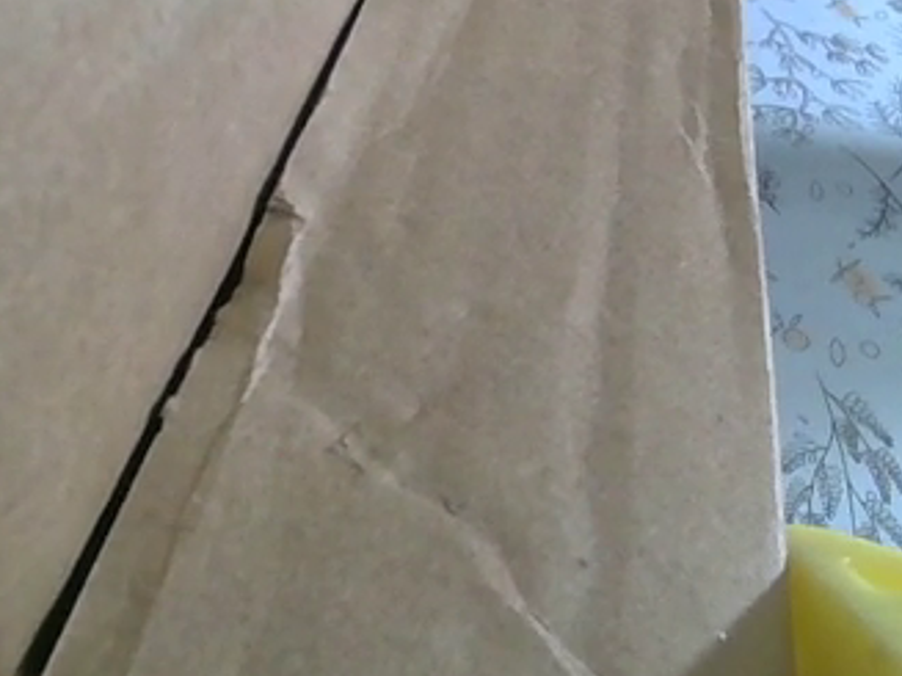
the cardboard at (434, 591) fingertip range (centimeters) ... 2.1
